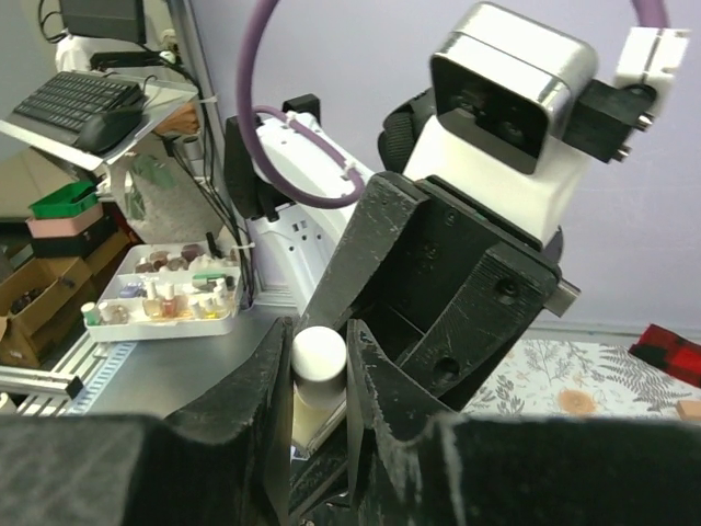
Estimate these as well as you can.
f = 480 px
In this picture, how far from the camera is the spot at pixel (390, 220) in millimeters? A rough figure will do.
169 mm
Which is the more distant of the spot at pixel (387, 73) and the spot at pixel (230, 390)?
The spot at pixel (387, 73)
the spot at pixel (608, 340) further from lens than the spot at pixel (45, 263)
No
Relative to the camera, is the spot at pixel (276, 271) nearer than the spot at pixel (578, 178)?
No
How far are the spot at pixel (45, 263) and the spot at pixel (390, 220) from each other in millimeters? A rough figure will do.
2489 mm
